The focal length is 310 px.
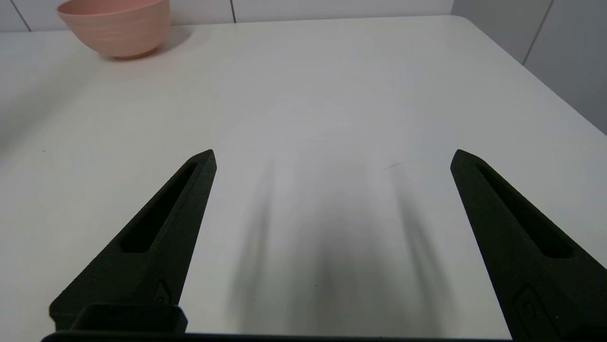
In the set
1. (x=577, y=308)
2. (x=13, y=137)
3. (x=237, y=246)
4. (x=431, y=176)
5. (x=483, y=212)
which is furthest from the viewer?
(x=13, y=137)

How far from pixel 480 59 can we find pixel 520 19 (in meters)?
0.164

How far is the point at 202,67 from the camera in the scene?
16.16 inches

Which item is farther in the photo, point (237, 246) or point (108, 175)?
point (108, 175)

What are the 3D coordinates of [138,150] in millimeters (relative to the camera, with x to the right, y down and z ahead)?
(-158, -21, 291)

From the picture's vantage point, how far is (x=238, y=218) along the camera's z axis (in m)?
0.232

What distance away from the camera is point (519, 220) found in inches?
3.83

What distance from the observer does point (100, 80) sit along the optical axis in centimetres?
39.4

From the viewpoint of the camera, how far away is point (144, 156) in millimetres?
285

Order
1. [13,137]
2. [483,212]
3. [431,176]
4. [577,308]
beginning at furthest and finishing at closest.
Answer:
[13,137] > [431,176] > [483,212] > [577,308]

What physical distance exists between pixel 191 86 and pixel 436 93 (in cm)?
29.0

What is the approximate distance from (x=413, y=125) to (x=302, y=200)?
14.4cm

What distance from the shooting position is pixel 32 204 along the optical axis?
24.8 centimetres

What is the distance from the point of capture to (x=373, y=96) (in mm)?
346

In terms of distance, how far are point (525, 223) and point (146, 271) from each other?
111mm

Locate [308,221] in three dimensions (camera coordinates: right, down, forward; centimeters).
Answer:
(0.3, 3.6, 22.9)

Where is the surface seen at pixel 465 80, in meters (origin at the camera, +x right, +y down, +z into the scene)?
(0.192, -0.110, 0.363)

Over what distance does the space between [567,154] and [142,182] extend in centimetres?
36.9

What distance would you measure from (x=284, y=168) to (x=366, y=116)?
111 mm

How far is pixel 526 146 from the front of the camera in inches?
10.90

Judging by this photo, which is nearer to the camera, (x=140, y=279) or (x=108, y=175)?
(x=140, y=279)

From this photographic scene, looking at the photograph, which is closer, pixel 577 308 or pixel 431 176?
pixel 577 308

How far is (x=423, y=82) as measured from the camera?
0.364 m
